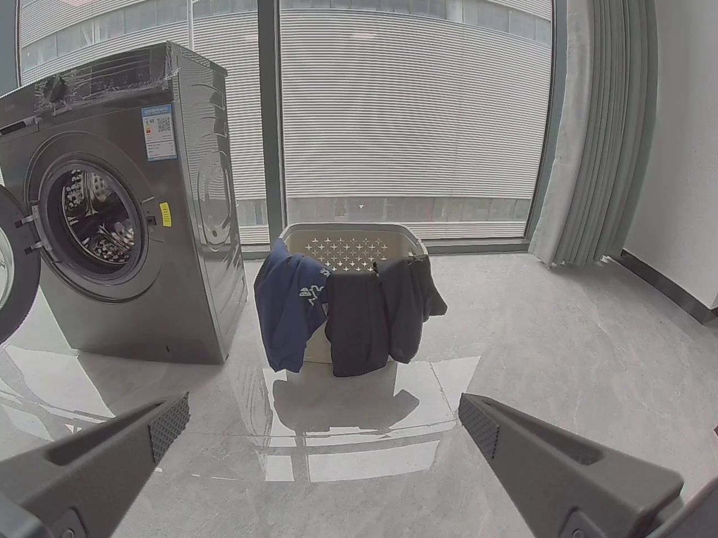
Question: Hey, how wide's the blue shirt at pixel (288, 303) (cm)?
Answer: ~18.4 cm

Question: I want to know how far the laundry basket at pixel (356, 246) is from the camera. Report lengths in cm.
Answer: ~91.1 cm

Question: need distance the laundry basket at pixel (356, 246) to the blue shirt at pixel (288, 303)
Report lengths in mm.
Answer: ~342 mm

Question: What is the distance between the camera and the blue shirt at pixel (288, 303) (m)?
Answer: ~0.662 m

